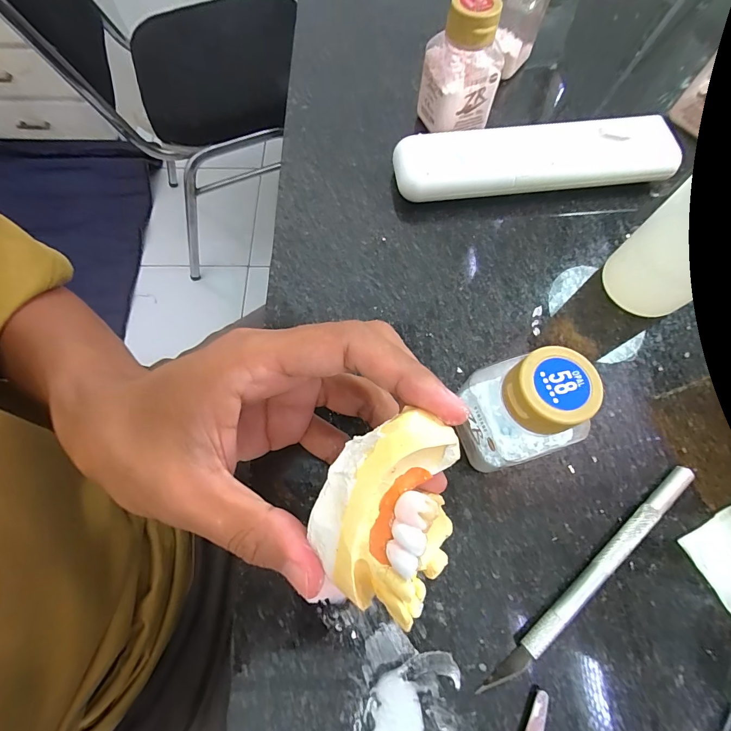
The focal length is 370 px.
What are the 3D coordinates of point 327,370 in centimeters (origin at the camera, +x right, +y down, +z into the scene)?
(-1.3, 0.2, 12.8)

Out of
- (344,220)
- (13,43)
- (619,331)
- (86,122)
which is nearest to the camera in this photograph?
(619,331)

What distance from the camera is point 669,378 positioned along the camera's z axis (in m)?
0.207

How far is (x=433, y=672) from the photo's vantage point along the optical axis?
0.158 m

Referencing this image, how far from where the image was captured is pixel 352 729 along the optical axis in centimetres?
15.0

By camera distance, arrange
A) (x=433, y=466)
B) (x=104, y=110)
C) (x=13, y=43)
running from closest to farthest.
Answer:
1. (x=433, y=466)
2. (x=104, y=110)
3. (x=13, y=43)

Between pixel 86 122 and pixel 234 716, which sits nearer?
pixel 234 716

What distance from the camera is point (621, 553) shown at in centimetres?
16.9

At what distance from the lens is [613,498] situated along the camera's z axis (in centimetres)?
18.4

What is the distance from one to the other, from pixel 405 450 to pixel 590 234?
0.707ft

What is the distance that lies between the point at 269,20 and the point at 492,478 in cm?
121.5

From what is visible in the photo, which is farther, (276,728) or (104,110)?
(104,110)

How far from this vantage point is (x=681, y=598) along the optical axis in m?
0.168

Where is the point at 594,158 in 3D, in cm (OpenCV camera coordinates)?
(14.6, -13.1, 23.6)

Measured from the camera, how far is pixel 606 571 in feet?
0.543

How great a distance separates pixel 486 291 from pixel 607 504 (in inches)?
5.09

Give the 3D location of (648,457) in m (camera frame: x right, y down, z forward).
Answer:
(0.145, 0.047, 0.191)

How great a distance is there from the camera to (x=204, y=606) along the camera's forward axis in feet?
1.198

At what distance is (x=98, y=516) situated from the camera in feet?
0.845

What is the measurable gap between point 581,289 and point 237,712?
272mm

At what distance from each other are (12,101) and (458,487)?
5.545 ft

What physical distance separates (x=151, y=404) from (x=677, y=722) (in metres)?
0.245
